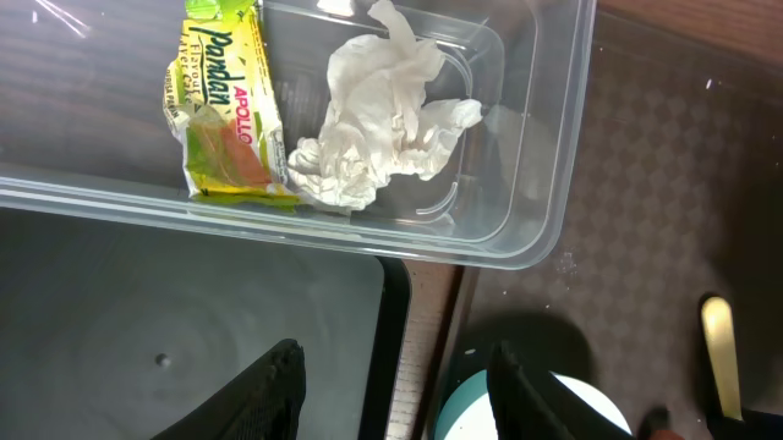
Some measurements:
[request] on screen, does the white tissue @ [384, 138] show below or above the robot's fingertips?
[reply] Above.
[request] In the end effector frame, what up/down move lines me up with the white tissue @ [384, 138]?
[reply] Up by 0.8 inches.
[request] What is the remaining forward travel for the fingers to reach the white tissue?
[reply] 5.1 inches.
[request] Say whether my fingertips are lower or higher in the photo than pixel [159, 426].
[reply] Higher.
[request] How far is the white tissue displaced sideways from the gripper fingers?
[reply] Left by 0.2 inches.
